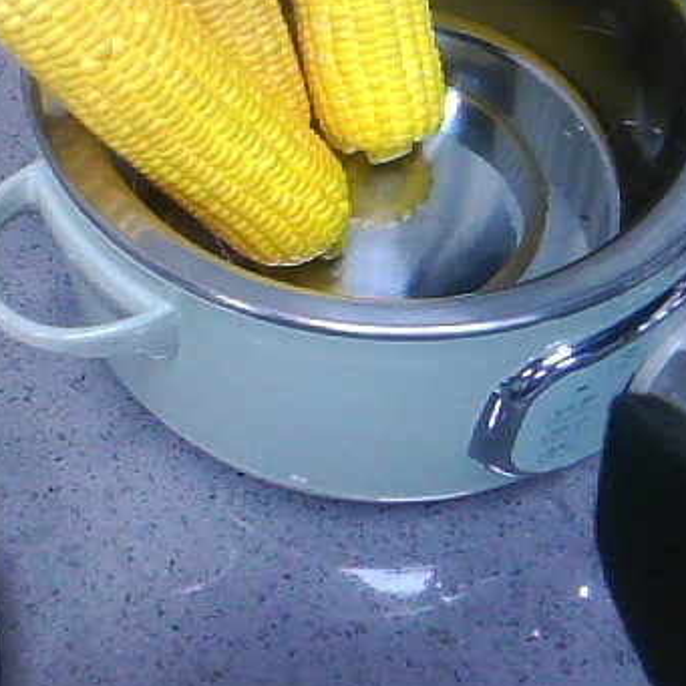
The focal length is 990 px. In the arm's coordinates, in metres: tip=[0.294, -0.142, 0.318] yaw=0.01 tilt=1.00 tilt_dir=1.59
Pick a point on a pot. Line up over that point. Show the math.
Pot: pixel (332, 405)
Going straight down, the gripper lands: below the picture
Error right in the picture ≈ 0.014 m
Error up in the picture ≈ 0.077 m
Picture right, in the arm's axes = (cos(yaw), sin(yaw)) = (cos(0.01), sin(0.01)) = (1.000, 0.010)
Picture up, in the arm's axes = (-sin(yaw), cos(yaw)) = (-0.010, 1.000)
Move = error right × picture right + error up × picture up = 0.014 × (1.000, 0.010) + 0.077 × (-0.010, 1.000) = (0.013, 0.077) m
Target = tip + move = (0.294, -0.142) + (0.013, 0.077) = (0.307, -0.065) m
Length of the move = √(0.013² + 0.077²) = 0.078 m
Lined up to begin with (within 0.02 m)? 0.078 ≥ 0.02, so no
